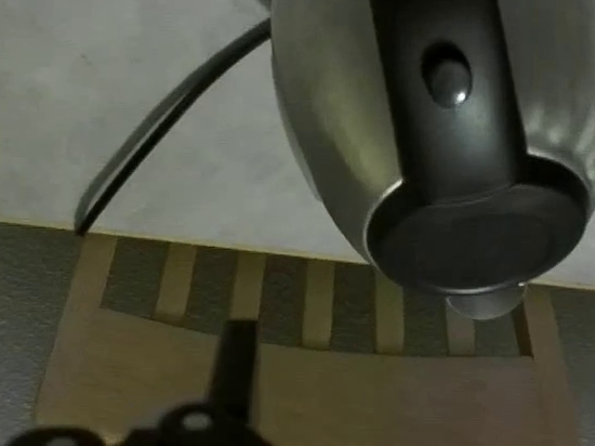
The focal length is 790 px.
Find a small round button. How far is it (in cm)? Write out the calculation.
Pixel: (446, 63)
Endpoints: (437, 45), (457, 105)
Span in the image = √((457 - 437)² + (105 - 45)²) = 63 px
Physical span ≈ 1.9 cm
Distance = focal length · physical span / span in the image = 790 · 1.9 / 63 = 23.8 cm
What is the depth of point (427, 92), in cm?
24.7
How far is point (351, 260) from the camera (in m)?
0.63
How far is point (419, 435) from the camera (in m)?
0.59
